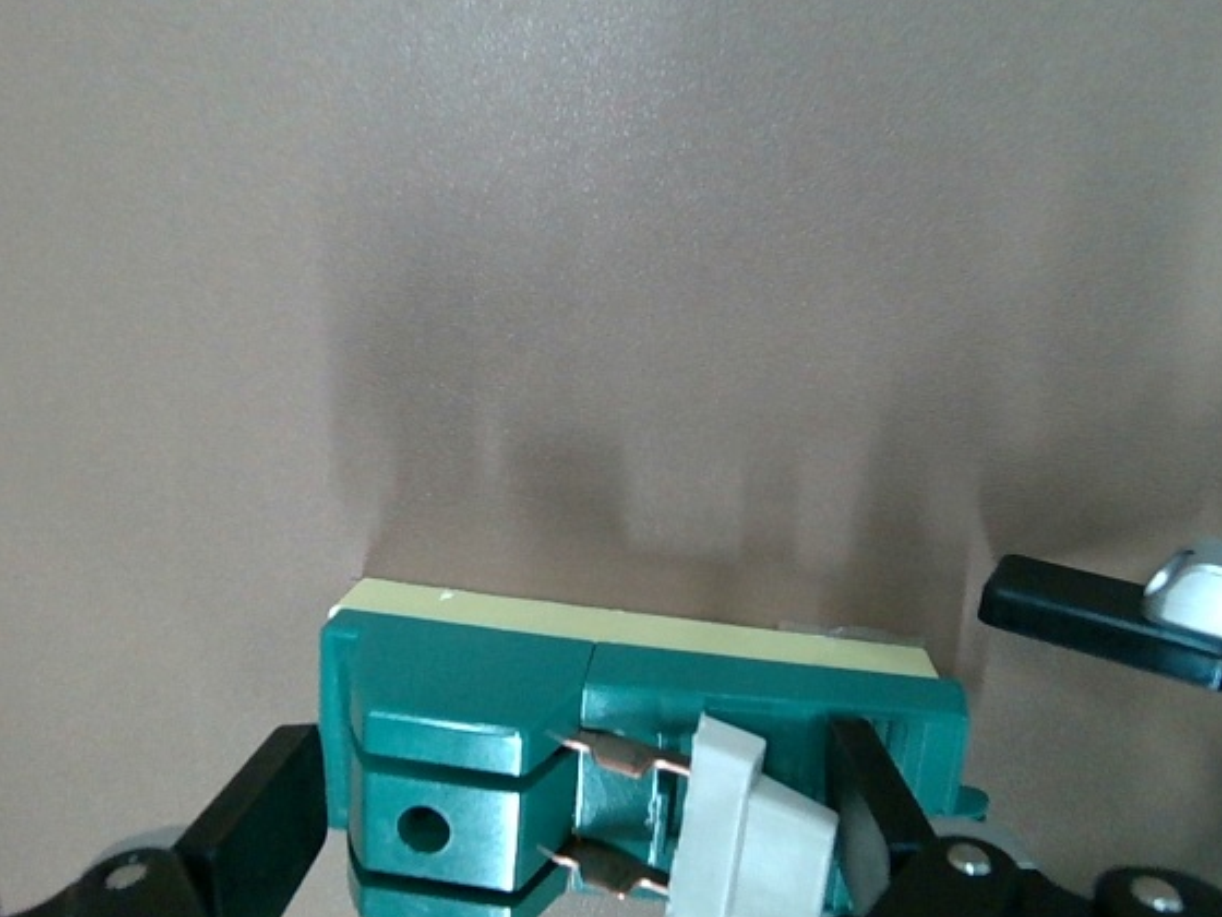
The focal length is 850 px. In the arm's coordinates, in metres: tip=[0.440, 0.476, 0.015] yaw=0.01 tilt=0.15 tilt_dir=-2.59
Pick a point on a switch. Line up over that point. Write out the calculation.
Switch: at (448, 760)
Spot straight below the gripper: (573, 734)
Error right in the image ≈ -0.013 m
Error up in the image ≈ 0.013 m (measured parallel to the ground, though from here the point appears below the landing spot)
Image right, in the arm's axes = (cos(yaw), sin(yaw)) = (cos(0.01), sin(0.01)) = (1.000, 0.010)
Image up, in the arm's axes = (-sin(yaw), cos(yaw)) = (-0.010, 1.000)
Move = error right × image right + error up × image up = -0.013 × (1.000, 0.010) + 0.013 × (-0.010, 1.000) = (-0.013, 0.013) m
Target = tip + move = (0.440, 0.476) + (-0.013, 0.013) = (0.427, 0.489) m
Distance to move = √((-0.013)² + 0.013²) = 0.018 m
Lined up already (within 0.02 m)? 0.018 < 0.02, so yes
